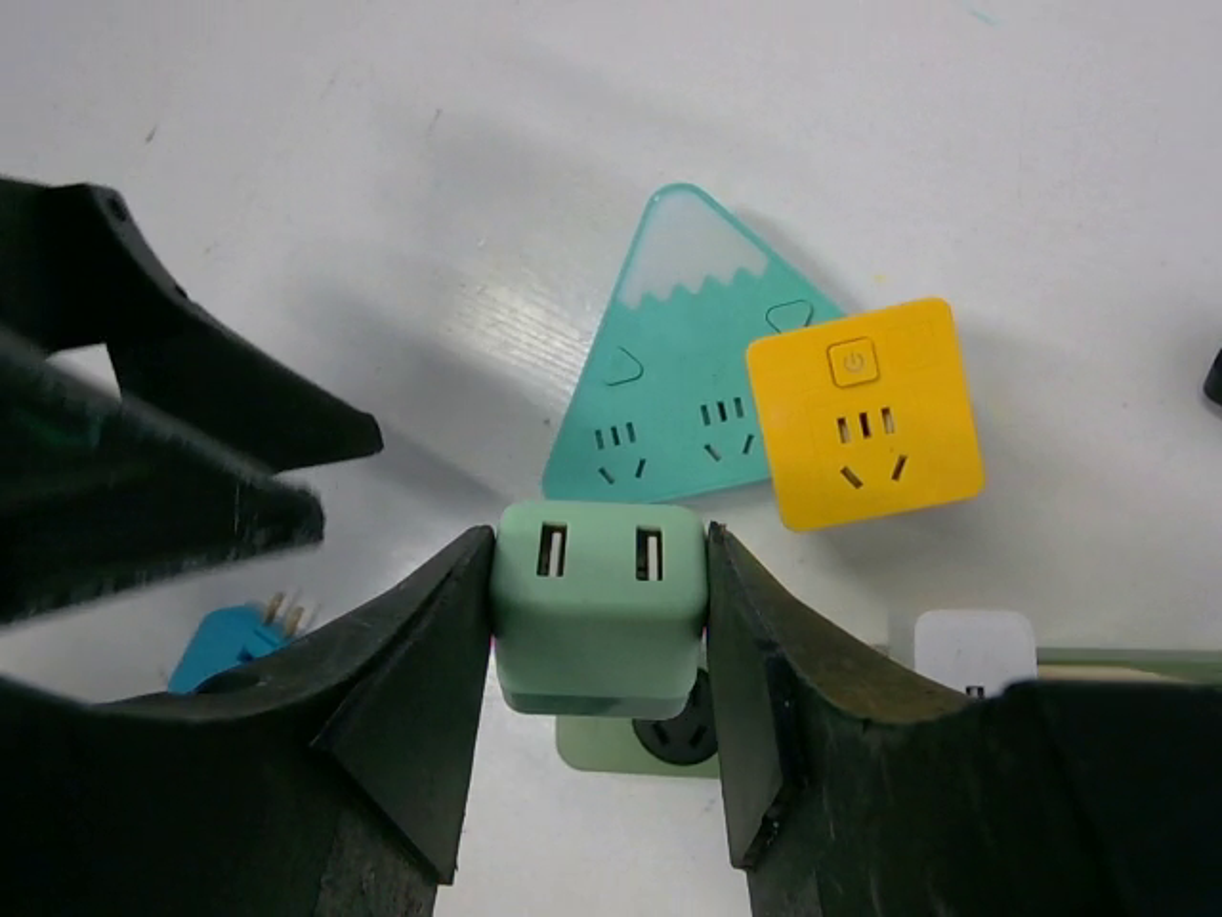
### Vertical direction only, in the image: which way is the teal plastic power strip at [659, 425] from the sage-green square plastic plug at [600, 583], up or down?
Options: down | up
up

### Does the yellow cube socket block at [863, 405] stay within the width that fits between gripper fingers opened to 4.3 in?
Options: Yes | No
Yes

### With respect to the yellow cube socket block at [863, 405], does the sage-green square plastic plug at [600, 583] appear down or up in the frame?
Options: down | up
down

